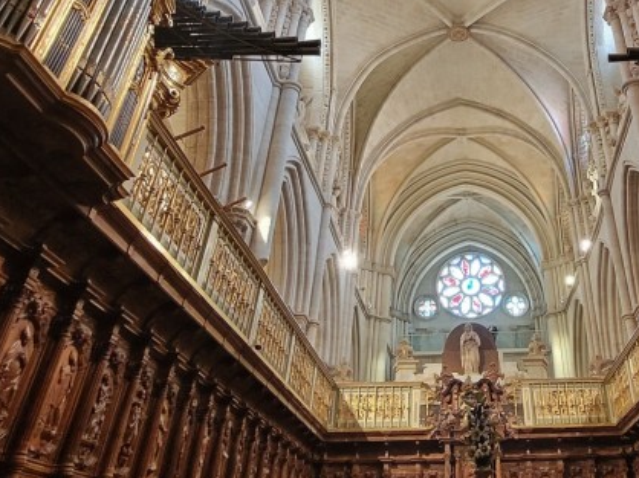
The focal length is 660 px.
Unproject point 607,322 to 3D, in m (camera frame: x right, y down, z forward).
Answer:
(7.90, 2.29, 17.21)

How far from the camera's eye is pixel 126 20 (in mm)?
5796

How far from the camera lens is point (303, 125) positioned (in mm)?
17340

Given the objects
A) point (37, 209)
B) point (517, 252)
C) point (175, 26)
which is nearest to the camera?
point (37, 209)

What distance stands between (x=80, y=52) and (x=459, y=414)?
907 cm

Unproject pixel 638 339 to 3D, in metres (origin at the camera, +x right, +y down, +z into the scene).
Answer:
(6.12, 1.94, 12.00)

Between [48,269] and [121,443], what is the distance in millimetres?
2126

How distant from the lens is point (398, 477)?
46.8 ft

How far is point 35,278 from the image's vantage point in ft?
19.0

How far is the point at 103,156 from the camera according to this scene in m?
5.01

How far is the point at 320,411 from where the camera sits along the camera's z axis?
14562 mm

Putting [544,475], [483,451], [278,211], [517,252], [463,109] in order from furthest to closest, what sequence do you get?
[517,252] > [463,109] > [278,211] > [544,475] > [483,451]

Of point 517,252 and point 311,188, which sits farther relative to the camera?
point 517,252

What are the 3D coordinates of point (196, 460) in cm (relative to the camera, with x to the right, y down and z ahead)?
(-130, 253, 877)

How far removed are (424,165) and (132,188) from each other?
76.7ft

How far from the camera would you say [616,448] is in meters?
13.2

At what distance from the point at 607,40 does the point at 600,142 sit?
298 cm

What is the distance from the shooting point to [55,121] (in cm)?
464

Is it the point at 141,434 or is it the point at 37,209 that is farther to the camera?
the point at 141,434

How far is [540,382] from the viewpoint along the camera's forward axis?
1492cm

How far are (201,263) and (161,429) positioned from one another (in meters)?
1.82

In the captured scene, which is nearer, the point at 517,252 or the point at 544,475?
the point at 544,475

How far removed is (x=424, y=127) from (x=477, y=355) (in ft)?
42.4
